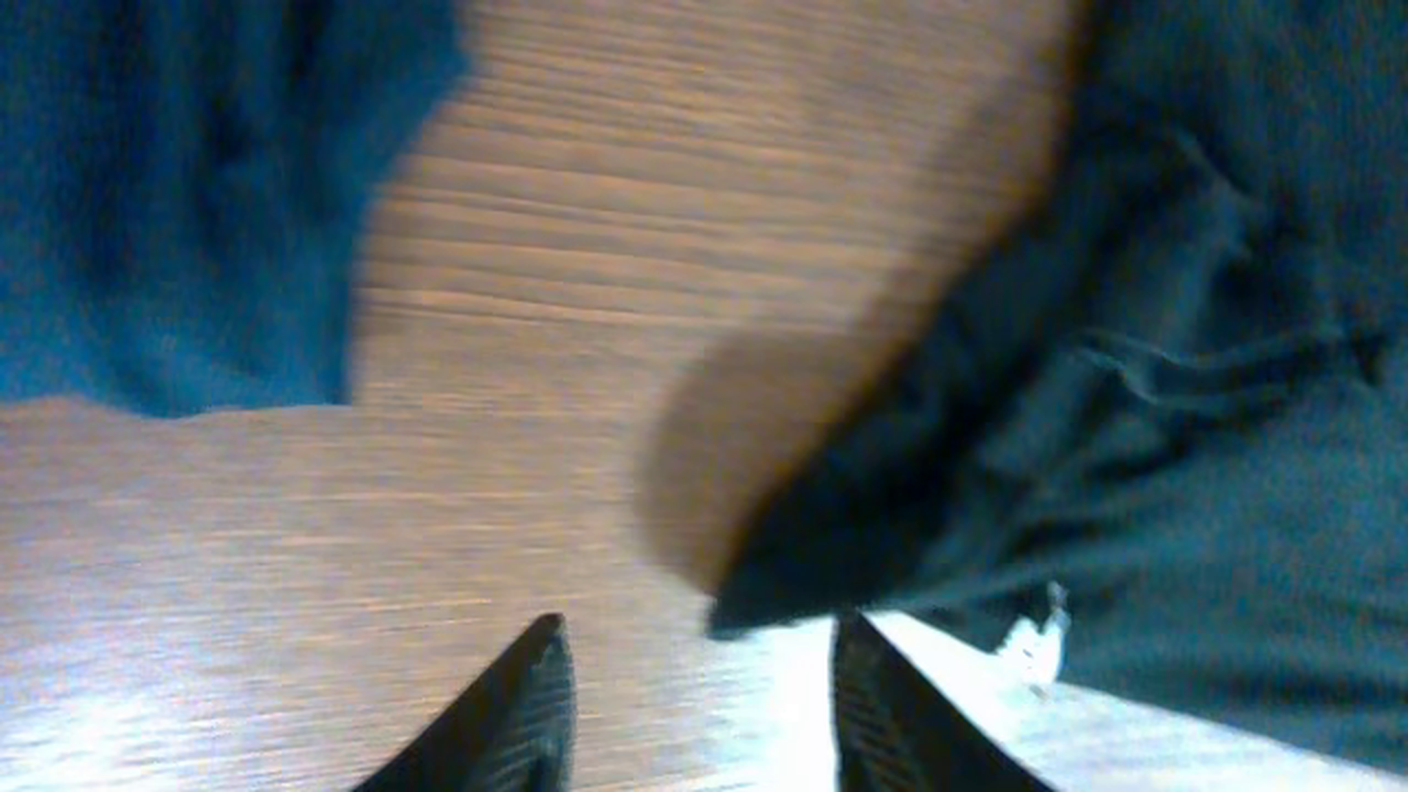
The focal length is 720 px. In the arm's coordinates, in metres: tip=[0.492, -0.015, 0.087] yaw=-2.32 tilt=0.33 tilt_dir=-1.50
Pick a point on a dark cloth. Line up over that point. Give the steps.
Dark cloth: pixel (1127, 441)
Where the gripper would land: (619, 452)
Offset right in the image ≈ 0.153 m
Offset up in the image ≈ -0.004 m
Image right, in the arm's axes = (cos(yaw), sin(yaw)) = (cos(-2.32), sin(-2.32)) = (-0.681, -0.732)
Image up, in the arm's axes = (-sin(yaw), cos(yaw)) = (0.732, -0.681)
Move = offset right * image right + offset up * image up = 0.153 * (-0.681, -0.732) + (-0.004) * (0.732, -0.681) = (-0.107, -0.109) m
New position = tip + move = (0.492, -0.015) + (-0.107, -0.109) = (0.385, -0.124) m
Length of the move = sqrt((-0.107)^2 + (-0.109)^2) = 0.153 m
Lined up before moving (within 0.02 m)? 0.153 >= 0.02, so no
